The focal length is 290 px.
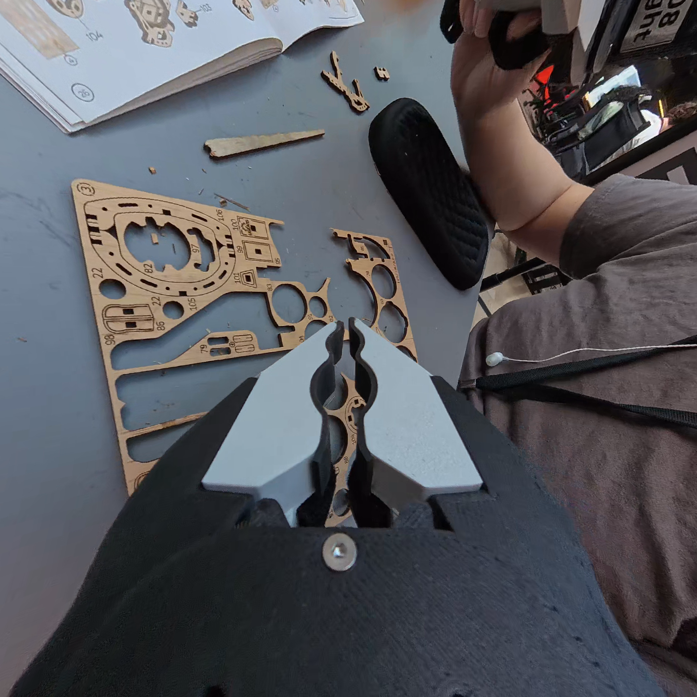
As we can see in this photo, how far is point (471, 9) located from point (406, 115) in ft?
0.238

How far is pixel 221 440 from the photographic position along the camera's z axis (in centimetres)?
7.5

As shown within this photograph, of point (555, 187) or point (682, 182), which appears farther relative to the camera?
point (682, 182)

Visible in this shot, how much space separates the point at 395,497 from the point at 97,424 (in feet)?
0.337

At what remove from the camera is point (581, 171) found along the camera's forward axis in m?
2.468

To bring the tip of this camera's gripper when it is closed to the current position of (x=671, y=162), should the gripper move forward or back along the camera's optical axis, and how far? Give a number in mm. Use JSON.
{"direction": "forward", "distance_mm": 362}

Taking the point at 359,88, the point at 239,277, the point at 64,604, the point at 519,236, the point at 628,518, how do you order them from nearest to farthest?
the point at 64,604 < the point at 239,277 < the point at 628,518 < the point at 359,88 < the point at 519,236

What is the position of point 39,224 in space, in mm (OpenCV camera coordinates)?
(-105, -42, 100)

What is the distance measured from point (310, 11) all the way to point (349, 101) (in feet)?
0.180

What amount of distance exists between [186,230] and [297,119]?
0.124 m

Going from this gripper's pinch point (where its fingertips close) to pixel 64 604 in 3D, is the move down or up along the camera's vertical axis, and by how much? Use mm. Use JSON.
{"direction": "down", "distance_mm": 92}

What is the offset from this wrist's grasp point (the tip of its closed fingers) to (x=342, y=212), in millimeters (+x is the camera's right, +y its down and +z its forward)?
(-4, -82, 53)

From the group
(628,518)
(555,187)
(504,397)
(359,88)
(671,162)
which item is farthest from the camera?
(671,162)

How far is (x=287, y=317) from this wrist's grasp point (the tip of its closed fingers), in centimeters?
3.4

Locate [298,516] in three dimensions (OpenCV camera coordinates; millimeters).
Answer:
(-24, 79, 138)

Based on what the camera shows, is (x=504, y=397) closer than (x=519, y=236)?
Yes

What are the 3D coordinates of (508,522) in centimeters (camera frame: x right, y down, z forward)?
(3.2, 3.4, 5.8)

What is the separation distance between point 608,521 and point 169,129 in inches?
13.74

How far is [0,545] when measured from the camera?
82 millimetres

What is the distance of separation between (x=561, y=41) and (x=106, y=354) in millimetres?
273

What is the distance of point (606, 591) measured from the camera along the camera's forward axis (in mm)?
189

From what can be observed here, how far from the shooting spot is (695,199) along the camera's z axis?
0.299 metres

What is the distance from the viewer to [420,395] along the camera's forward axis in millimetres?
88

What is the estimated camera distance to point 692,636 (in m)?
0.168

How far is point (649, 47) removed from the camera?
0.639 feet

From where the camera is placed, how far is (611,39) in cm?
19.6

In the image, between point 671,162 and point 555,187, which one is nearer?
point 555,187
